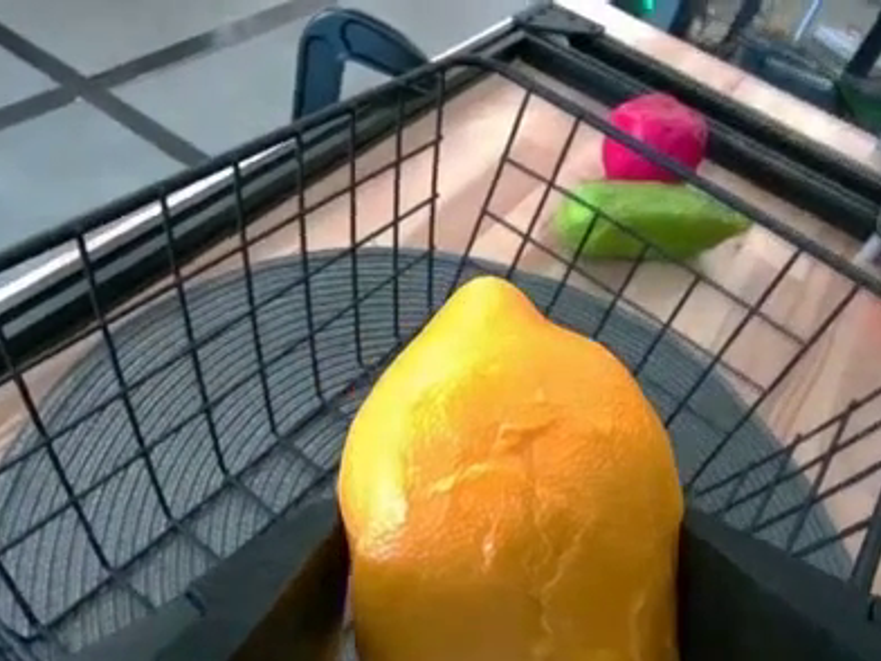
vertical gripper jog to the dark green vegetable at pixel (682, 221) in wrist frame: Up by 1.4 cm.
lateral correction for the dark green vegetable at pixel (682, 221): Right.
